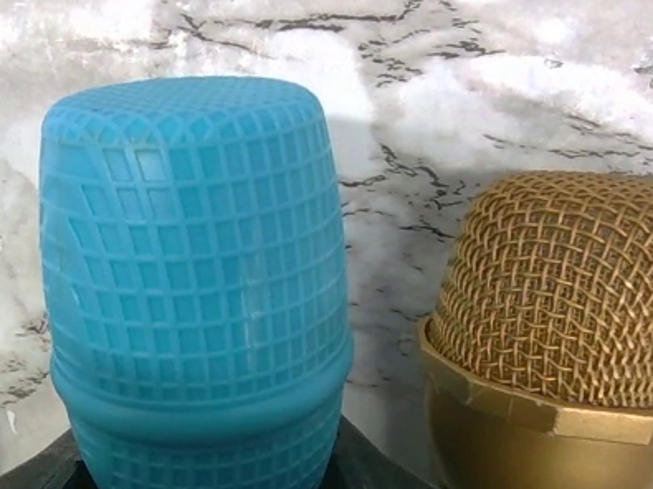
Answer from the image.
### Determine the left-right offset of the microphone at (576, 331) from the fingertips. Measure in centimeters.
right 5.4

